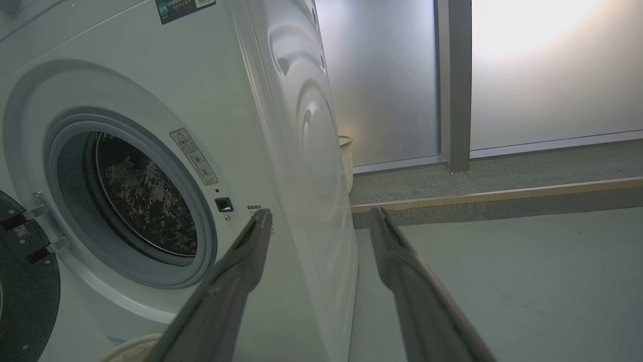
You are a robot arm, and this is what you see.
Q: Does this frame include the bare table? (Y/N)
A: N
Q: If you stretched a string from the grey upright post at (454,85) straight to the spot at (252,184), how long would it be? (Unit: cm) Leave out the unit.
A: 98.7
